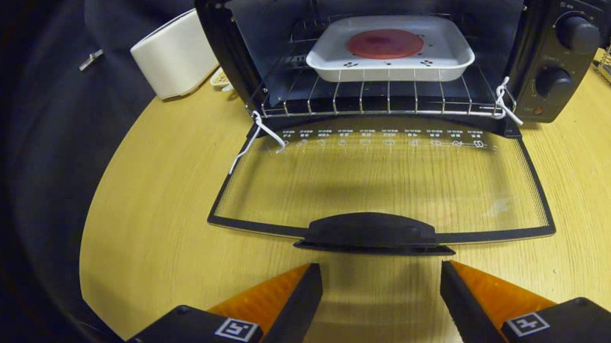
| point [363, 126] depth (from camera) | 25.5 cm |
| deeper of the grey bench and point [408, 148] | No grey bench in view |
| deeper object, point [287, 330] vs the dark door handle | The dark door handle |
